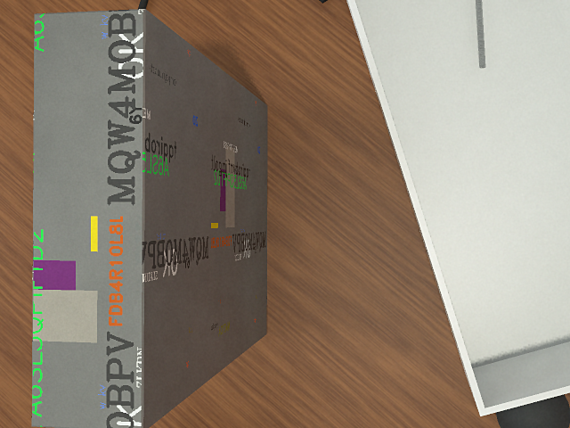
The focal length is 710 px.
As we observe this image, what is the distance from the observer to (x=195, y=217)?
393 millimetres

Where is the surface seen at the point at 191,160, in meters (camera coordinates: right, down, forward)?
(-0.050, -0.029, 0.387)

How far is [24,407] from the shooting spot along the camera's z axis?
0.625 m

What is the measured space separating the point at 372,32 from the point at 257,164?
0.143 meters

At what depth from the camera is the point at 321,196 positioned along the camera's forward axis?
581 millimetres

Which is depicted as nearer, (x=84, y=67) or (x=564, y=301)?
(x=84, y=67)

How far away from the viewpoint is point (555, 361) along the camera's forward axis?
499mm

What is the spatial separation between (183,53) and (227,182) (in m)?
0.110

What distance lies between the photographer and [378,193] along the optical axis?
0.573 metres

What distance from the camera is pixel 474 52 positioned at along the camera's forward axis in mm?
557

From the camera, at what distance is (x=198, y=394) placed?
59.8cm

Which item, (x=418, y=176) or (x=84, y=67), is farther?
(x=418, y=176)

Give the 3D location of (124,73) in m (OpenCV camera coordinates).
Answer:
(-0.072, -0.063, 0.320)

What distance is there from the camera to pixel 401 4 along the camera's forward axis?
0.568 m

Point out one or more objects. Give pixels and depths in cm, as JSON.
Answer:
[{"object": "box", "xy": [140, 219], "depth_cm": 31.8}]

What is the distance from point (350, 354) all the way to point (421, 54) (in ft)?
0.812

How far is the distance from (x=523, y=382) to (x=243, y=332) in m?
0.194
